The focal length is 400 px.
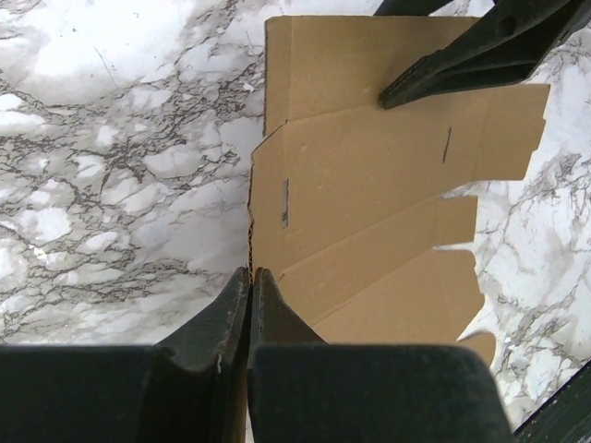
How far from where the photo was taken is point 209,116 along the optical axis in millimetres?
295

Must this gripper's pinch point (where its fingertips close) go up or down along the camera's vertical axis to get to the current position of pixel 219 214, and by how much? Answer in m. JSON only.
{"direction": "up", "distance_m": 0.026}

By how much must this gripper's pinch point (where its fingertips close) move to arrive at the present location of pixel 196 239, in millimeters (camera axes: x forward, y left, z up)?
(138, 56, 8)

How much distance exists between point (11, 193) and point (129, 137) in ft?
0.268

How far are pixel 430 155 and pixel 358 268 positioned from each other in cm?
10.2

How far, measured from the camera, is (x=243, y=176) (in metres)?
0.303

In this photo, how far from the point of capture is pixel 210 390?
0.048 m

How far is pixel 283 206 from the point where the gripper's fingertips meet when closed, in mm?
75

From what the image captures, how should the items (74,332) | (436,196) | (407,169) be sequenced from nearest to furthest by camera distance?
(74,332) → (407,169) → (436,196)

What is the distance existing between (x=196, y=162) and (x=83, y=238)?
0.093 meters

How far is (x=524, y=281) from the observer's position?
0.421 meters

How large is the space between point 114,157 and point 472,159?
28.7 centimetres

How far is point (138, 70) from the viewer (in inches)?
10.86

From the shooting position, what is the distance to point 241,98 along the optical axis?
0.306 metres

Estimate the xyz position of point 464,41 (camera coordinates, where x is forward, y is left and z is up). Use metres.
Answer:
(0.200, -0.082, 0.088)

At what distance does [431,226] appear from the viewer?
34.4cm

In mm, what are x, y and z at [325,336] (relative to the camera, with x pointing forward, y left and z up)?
(274, -20, -79)

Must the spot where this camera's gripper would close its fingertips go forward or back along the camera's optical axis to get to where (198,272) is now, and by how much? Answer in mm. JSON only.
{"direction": "forward", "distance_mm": 137}

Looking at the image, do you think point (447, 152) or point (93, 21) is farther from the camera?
point (447, 152)

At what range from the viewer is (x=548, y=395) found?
1.394 ft

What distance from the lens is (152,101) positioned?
27.9 cm

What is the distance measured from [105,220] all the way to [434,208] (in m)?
0.255

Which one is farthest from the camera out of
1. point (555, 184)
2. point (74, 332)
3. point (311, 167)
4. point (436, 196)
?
point (555, 184)

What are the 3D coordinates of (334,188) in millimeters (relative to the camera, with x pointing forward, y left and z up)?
(243, -23, 20)

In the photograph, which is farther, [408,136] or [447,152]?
[447,152]

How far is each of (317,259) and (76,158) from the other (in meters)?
0.172

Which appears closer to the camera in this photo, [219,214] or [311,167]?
[311,167]
